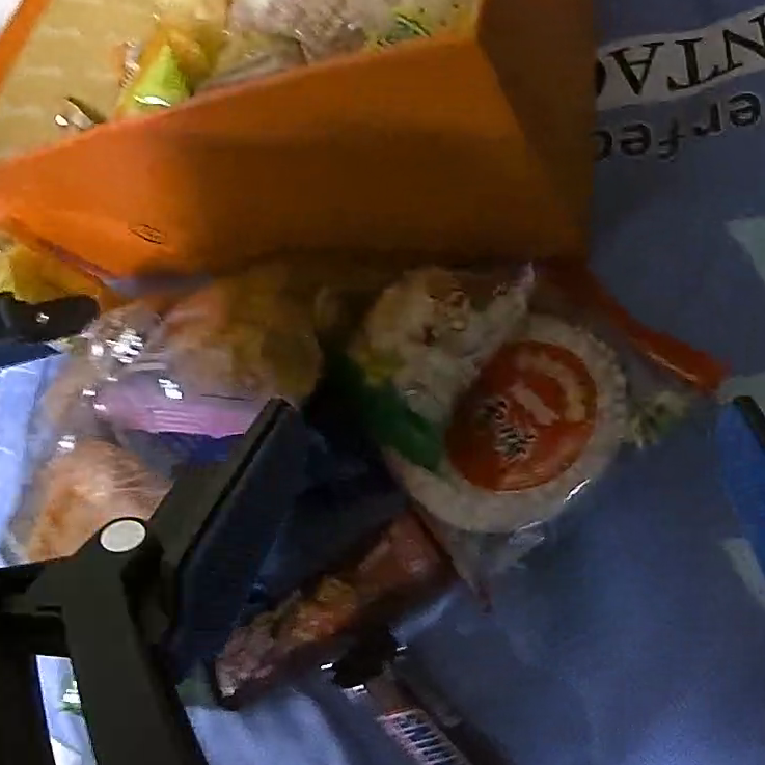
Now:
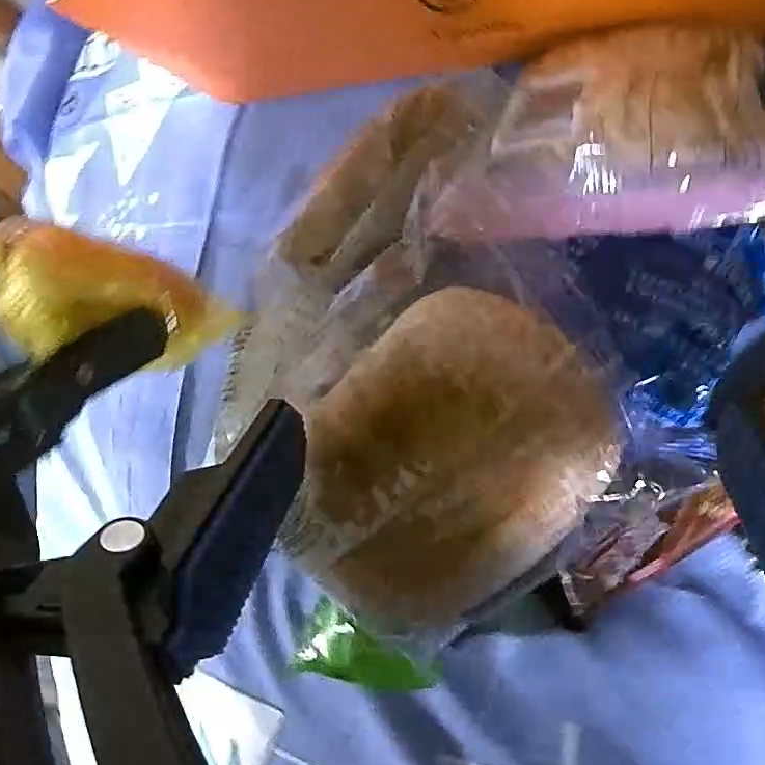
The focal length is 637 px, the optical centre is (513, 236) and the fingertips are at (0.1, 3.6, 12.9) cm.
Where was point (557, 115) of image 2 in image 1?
[171, 345]
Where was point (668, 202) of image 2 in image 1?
[203, 421]
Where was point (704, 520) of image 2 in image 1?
[297, 640]
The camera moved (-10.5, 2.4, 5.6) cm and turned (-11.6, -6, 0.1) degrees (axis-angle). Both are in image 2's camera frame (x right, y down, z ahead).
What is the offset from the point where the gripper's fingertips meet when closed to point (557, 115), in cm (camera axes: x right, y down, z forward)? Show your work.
Match in image 1: (171, 345)
Lens distortion: too large to triangulate
Depth ~ 14.2 cm
Right of the camera = (x - centre x) * depth / focal length = (557 - 513) * 14.2 / 637 = 1.0 cm
Down from the camera = (y - centre y) * depth / focal length = (115 - 236) * 14.2 / 637 = -2.7 cm
Offset = (right, down, depth) - fingertips = (1.0, -2.7, 14.2) - (0.1, 3.6, 12.9) = (0.9, -6.3, 1.3) cm
Between the fingers? no
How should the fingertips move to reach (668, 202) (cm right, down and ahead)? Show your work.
Match in image 1: (203, 421)
Lens distortion: too large to triangulate
Depth ~ 12.6 cm
Right of the camera = (x - centre x) * depth / focal length = (668 - 513) * 12.6 / 637 = 3.1 cm
Down from the camera = (y - centre y) * depth / focal length = (202 - 236) * 12.6 / 637 = -0.7 cm
Offset = (right, down, depth) - fingertips = (3.1, -0.7, 12.6) - (0.1, 3.6, 12.9) = (3.0, -4.3, -0.3) cm
Between the fingers? no
